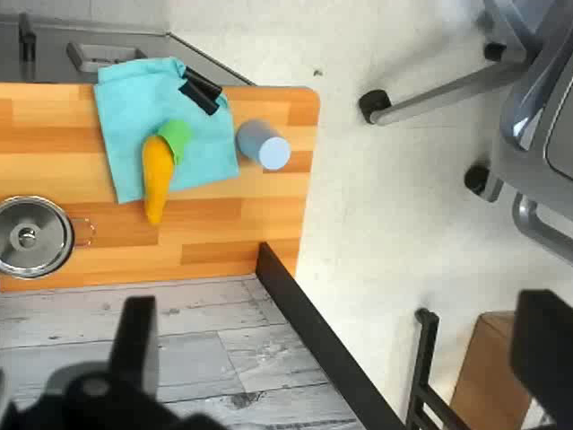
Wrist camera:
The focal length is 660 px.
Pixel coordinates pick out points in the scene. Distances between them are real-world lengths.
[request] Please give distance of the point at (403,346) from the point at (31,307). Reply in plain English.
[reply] Around 1177 millimetres, point to point.
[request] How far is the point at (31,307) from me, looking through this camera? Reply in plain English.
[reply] Maybe 687 millimetres.
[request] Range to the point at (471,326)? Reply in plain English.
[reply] I'd estimate 1743 millimetres.
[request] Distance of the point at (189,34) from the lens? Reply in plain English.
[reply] It's roughly 1207 millimetres from the lens.
